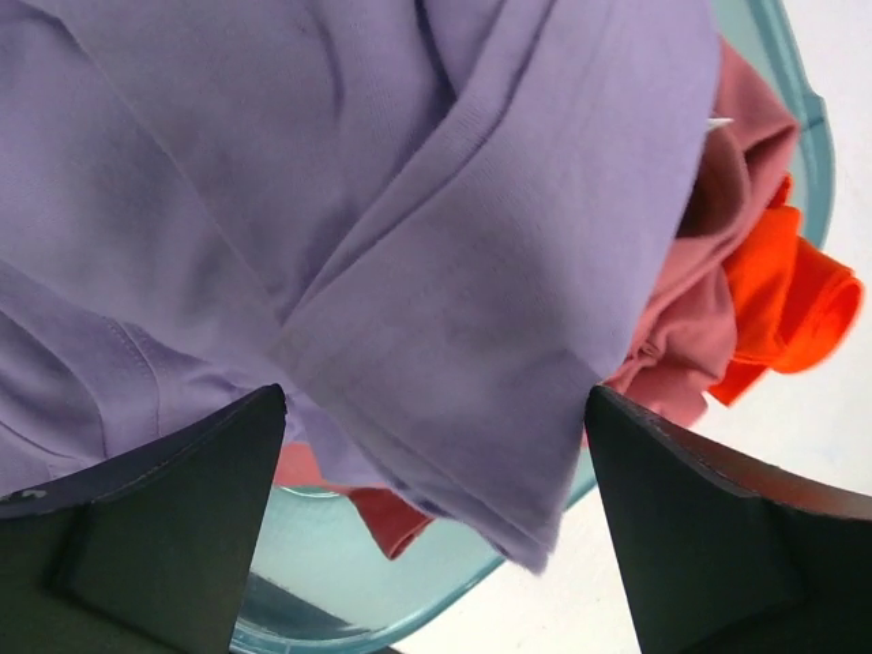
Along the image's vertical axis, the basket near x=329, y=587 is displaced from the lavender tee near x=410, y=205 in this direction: down.
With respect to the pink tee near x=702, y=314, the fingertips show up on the left side of the frame.
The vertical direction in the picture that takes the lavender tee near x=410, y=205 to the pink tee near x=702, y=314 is down.
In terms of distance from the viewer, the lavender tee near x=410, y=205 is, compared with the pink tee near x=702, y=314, closer.
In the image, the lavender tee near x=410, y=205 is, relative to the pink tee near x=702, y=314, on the left.
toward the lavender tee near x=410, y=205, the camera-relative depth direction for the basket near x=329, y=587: closer
